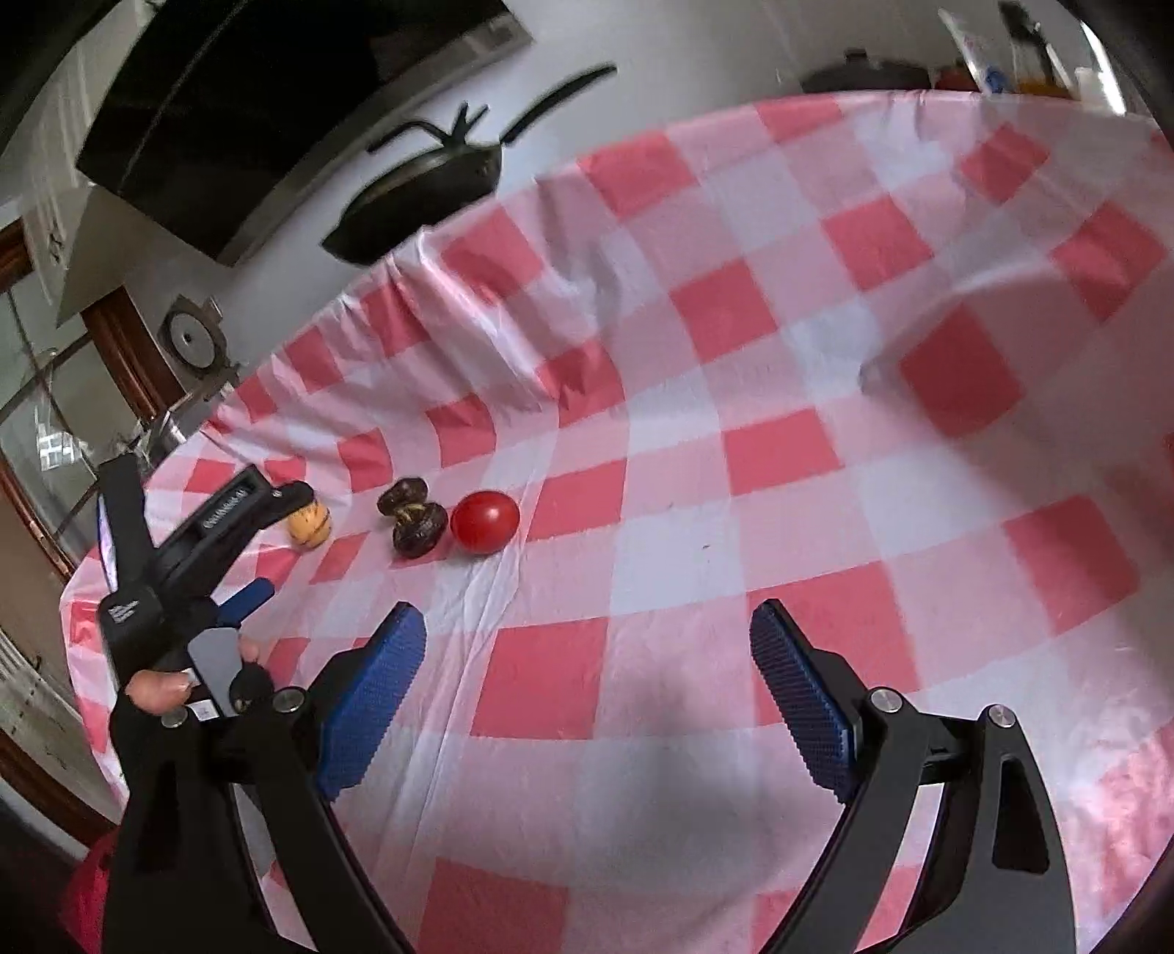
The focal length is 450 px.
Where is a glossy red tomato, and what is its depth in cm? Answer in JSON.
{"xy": [486, 518], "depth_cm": 24.0}
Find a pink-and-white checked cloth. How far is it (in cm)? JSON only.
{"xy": [850, 356], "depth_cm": 22.2}
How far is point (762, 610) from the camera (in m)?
0.104
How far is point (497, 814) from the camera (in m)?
0.130
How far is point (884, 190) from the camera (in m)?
0.185
